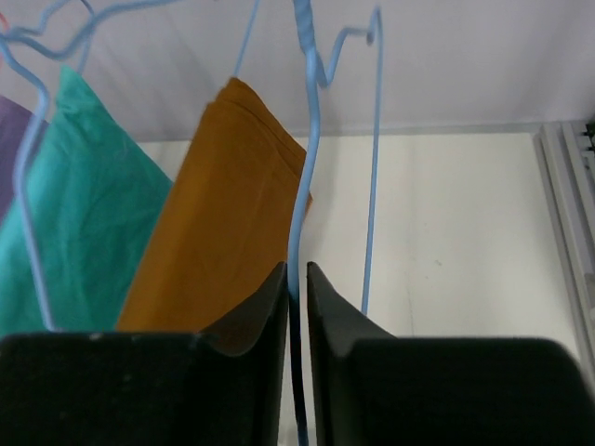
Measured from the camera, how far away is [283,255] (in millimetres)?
416

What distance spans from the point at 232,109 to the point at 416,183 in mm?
363

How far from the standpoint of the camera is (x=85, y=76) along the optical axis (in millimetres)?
592

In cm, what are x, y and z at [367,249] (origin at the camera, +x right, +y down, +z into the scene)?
(9.6, 3.6, 53.0)

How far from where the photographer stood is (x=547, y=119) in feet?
1.880

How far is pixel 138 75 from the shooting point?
0.579 metres

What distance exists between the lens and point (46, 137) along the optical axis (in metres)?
0.312

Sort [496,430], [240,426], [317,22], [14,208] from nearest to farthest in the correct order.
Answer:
[496,430], [240,426], [14,208], [317,22]

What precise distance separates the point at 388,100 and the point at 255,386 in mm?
579

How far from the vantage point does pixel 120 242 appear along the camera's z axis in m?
0.375

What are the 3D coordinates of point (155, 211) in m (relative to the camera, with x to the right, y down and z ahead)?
(-0.172, -0.016, 0.426)

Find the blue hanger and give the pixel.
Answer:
(302,186)

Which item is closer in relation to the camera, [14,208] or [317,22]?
[14,208]

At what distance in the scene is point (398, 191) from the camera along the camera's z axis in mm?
569

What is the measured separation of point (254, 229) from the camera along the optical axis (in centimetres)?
33.8

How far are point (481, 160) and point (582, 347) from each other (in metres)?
0.290

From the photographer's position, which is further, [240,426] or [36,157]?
[36,157]

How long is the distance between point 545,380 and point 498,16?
1.741 ft
